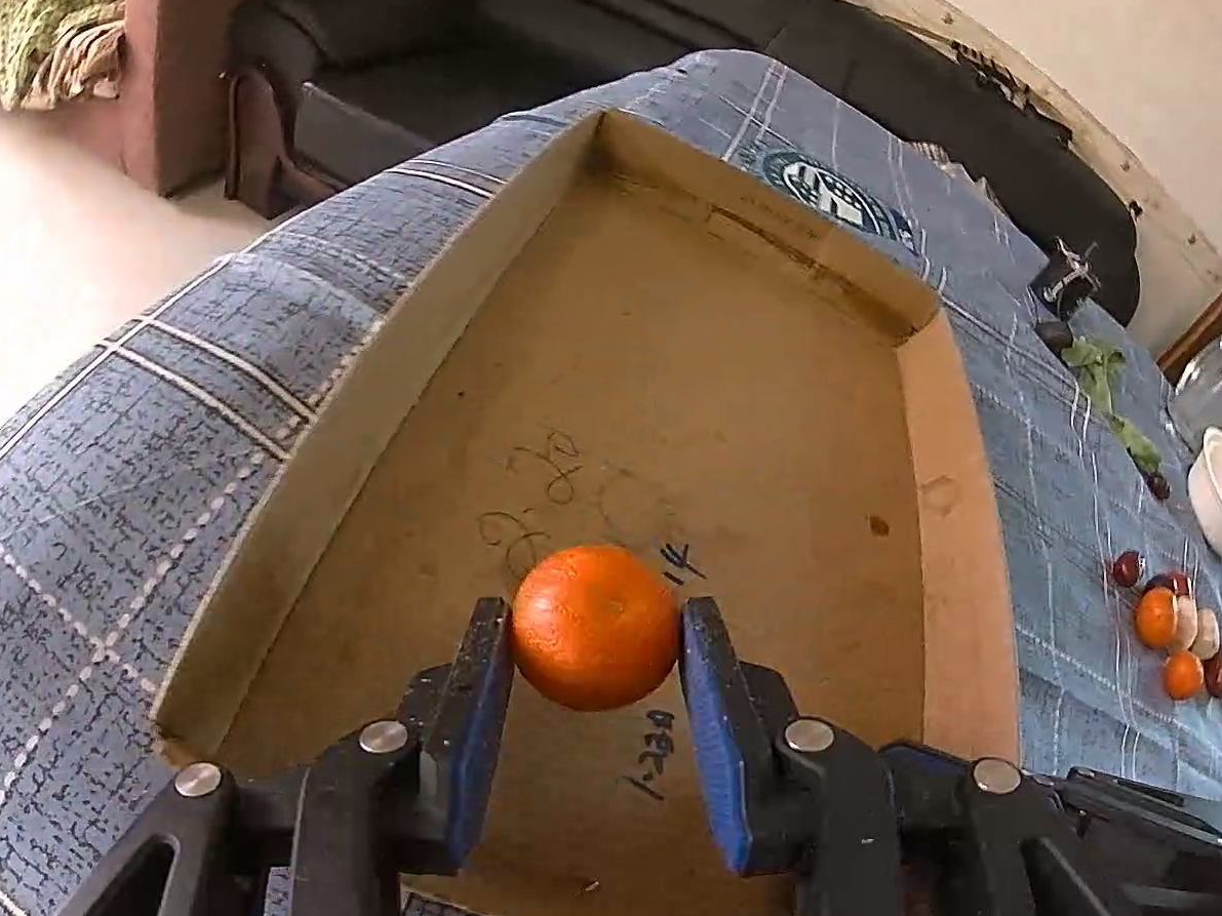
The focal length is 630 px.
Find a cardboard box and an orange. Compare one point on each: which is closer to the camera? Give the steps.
Cardboard box: at (648, 355), depth ≈ 23.2 cm
Orange: at (591, 619), depth ≈ 10.9 cm
Compare the depths: 10.9 < 23.2
Closer to the camera: orange
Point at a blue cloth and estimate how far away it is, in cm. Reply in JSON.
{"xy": [113, 535], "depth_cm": 12.1}
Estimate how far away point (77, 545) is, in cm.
11.5
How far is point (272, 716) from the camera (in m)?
0.119
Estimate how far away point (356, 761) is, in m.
0.072
